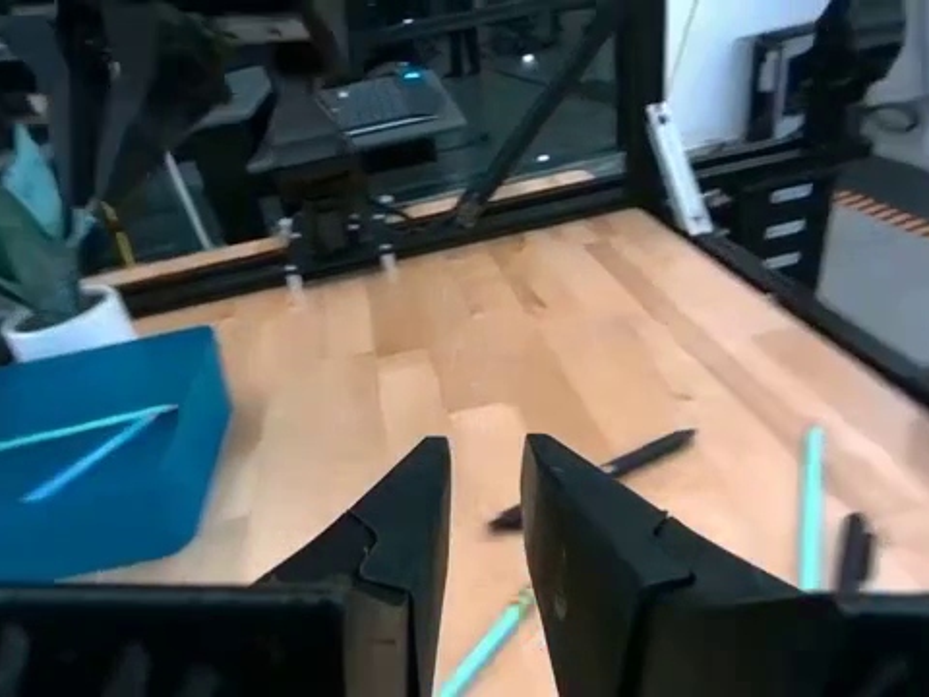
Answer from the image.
The teal pencil @ <815, 438> is on the left or the right of the end effector?
Right.
How far are the tips of the gripper jaws from the blue tray @ <91, 525>?
Roughly 33.4cm.
What's the move from fingertips to the blue pencil @ <513, 616>, per gripper axis?
Right: 3.0cm / down: 17.0cm / forward: 14.8cm.
How far ahead of your fingertips is the teal pencil @ <815, 438>, counting only the way the gripper faces?
Roughly 23.5cm.
